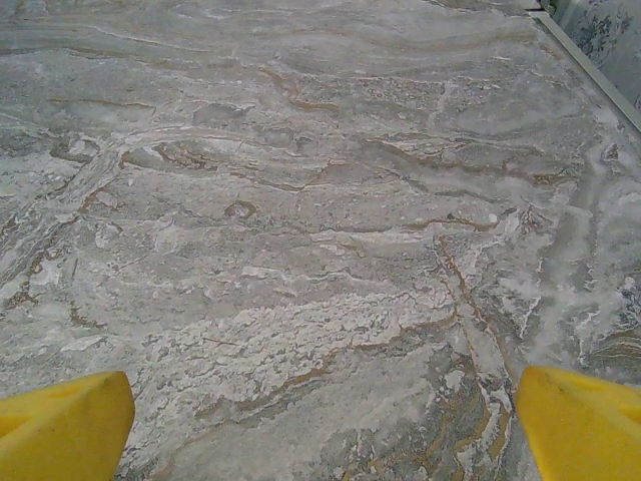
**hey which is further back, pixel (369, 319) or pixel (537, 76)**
Pixel (537, 76) is deeper.

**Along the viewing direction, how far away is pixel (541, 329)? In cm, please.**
I'd say 15.9 cm.

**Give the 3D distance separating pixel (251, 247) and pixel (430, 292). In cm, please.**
My estimate is 8.2 cm.

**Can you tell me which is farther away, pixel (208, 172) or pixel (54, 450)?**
Pixel (208, 172), it's more distant.

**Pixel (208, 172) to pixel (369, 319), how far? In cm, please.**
That's roughly 11.4 cm.

